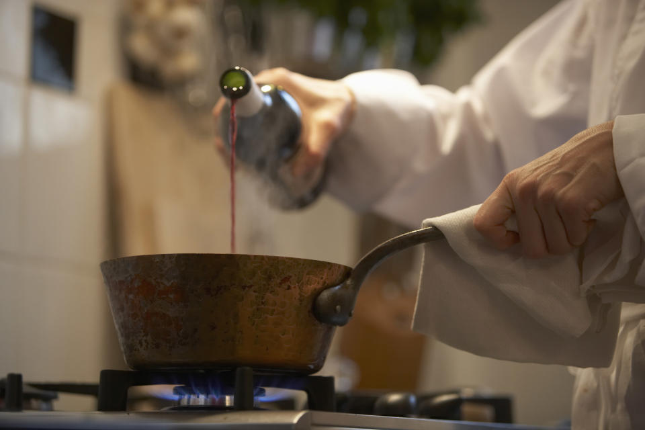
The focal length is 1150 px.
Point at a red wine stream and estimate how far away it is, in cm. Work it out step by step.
Position in the image: (232, 168)
Edge pixels: (232, 99), (232, 253)
Apparent size = 253 - 99 = 154 px
Physical size ≈ 12.9 cm
Distance from the camera = focal length * physical size / apparent size = 1150 * 12.9 / 154 = 96.3 cm
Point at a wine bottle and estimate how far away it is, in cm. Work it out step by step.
Position in the image: (268, 136)
Edge pixels: (233, 68), (303, 206)
Apparent size = sqrt((303 - 233)^2 + (206 - 68)^2) = 155 px
Physical size ≈ 14.0 cm
Distance from the camera = focal length * physical size / apparent size = 1150 * 14.0 / 155 = 103.9 cm
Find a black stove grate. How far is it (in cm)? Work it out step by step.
Position in the image: (218, 379)
Edge pixels: (99, 383), (333, 387)
Apparent size = sqrt((333 - 99)^2 + (387 - 383)^2) = 234 px
Physical size ≈ 17.2 cm
Distance from the camera = focal length * physical size / apparent size = 1150 * 17.2 / 234 = 84.5 cm
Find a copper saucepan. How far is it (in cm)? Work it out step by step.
Position in the image: (235, 308)
Edge pixels: (114, 318), (442, 235)
Apparent size = sqrt((442 - 114)^2 + (318 - 235)^2) = 338 px
Physical size ≈ 24.0 cm
Distance from the camera = focal length * physical size / apparent size = 1150 * 24.0 / 338 = 81.7 cm
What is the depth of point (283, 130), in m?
1.037
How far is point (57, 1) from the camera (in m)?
1.419
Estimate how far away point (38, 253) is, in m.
1.359
